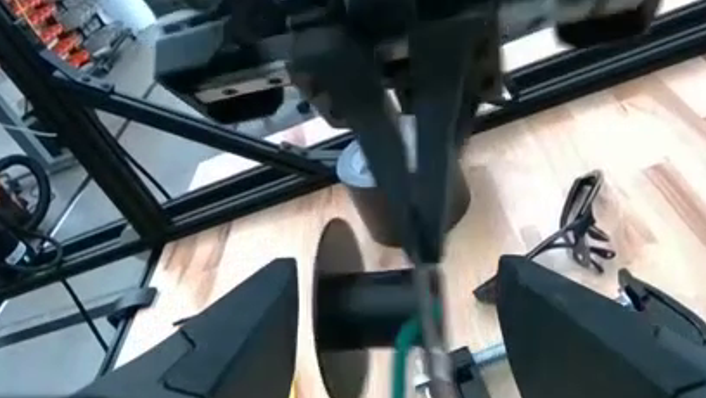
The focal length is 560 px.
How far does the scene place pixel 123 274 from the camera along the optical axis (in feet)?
2.242

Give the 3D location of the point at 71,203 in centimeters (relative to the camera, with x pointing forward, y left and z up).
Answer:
(309.2, 157.4, -2.4)

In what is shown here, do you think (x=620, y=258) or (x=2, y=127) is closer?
(x=620, y=258)

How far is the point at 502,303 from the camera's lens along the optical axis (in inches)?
4.04

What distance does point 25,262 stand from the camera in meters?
0.751

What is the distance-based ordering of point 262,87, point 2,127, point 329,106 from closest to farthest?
point 329,106
point 262,87
point 2,127

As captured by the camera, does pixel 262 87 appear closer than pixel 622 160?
Yes

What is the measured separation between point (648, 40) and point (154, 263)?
606 millimetres

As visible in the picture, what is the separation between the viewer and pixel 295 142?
30.45 inches

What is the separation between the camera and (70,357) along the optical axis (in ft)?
6.784

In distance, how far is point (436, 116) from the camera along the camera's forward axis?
0.177m

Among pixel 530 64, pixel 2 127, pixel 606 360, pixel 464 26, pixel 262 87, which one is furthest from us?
pixel 2 127

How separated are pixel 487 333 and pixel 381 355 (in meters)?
0.081

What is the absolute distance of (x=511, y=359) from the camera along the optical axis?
3.85 inches

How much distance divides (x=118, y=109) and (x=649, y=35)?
568 millimetres

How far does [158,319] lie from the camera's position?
0.579 metres

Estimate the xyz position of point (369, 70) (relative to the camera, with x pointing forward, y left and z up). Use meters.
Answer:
(0.183, -0.005, 0.042)

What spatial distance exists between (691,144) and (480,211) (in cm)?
18.0

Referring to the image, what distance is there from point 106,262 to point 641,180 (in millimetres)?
623

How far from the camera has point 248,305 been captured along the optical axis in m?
0.080

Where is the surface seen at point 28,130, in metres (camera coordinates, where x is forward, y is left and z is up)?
(3.433, 2.028, 0.427)

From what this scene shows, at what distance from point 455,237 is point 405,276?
0.320 metres

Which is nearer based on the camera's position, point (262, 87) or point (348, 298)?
point (348, 298)
